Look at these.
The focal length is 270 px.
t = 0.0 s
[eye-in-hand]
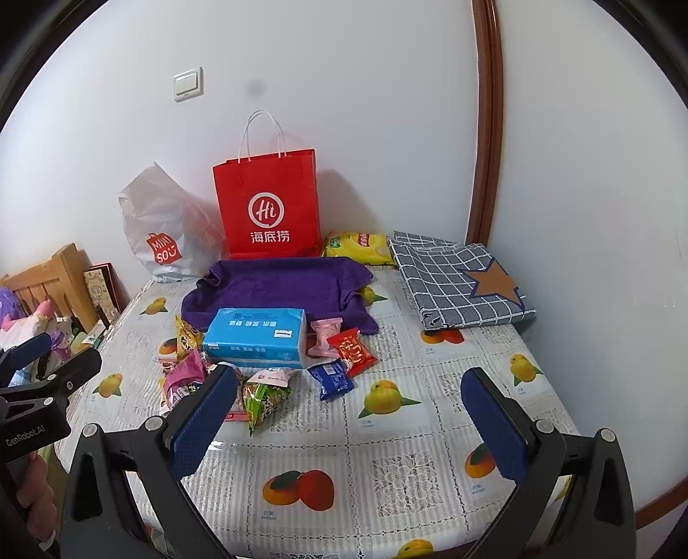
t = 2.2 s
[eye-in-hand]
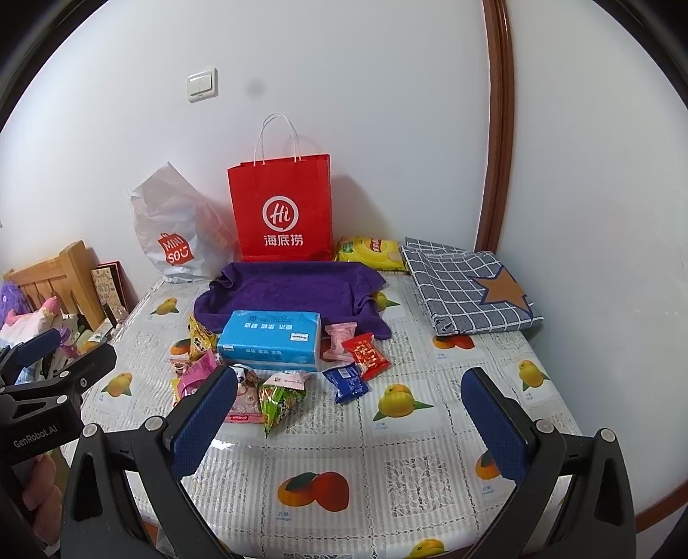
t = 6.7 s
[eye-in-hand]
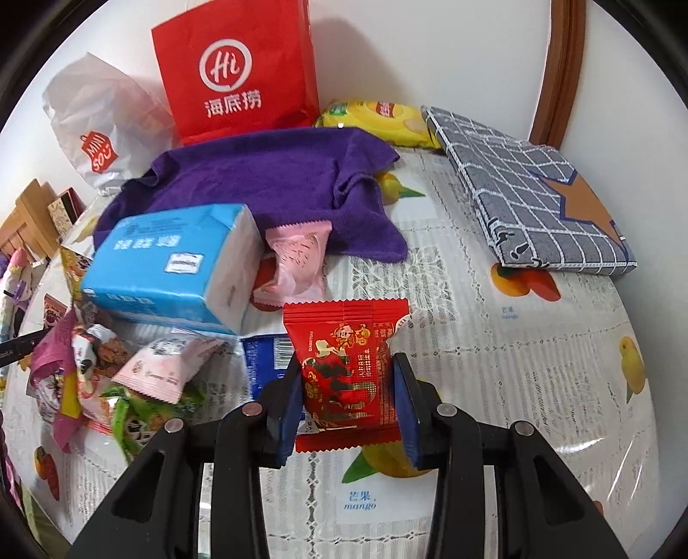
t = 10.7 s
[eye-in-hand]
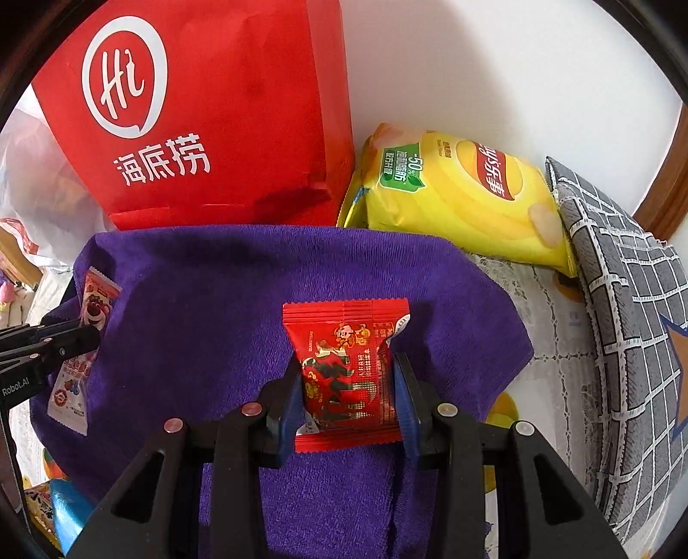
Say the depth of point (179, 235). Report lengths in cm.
Roughly 15.8 cm.
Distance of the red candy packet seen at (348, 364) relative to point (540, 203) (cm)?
18.5 cm or so.
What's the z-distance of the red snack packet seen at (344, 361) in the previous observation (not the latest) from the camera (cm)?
The camera is 10.2 cm from the red snack packet seen at (344, 361) in the previous observation (not the latest).
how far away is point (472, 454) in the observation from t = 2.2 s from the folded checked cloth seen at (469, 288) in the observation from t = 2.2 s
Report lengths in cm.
Best guess: 37.9 cm.
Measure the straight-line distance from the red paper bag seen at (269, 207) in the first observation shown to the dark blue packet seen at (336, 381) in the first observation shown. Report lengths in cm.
Somewhere around 39.6 cm.
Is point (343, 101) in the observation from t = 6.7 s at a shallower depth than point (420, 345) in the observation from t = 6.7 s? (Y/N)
N
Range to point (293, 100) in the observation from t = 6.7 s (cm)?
Estimated at 28.5 cm.
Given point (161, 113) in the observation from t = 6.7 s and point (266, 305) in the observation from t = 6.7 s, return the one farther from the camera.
Point (161, 113) in the observation from t = 6.7 s, by depth.
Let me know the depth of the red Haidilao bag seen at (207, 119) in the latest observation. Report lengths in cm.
I'd estimate 9.4 cm.
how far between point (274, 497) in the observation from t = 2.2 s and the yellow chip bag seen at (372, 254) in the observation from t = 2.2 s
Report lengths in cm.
~55.2 cm
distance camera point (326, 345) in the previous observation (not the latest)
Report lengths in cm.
It's about 10.4 cm away.
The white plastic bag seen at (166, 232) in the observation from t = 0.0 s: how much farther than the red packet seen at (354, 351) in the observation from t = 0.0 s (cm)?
The white plastic bag seen at (166, 232) in the observation from t = 0.0 s is 10.7 cm farther back.
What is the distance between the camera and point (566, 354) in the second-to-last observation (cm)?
15.9 cm from the camera.
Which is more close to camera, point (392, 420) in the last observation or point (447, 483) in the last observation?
It's point (447, 483) in the last observation.
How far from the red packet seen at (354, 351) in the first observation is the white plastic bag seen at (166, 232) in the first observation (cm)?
Estimated: 50.3 cm.
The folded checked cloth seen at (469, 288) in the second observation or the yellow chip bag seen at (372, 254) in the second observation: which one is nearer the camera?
The folded checked cloth is closer to the camera.
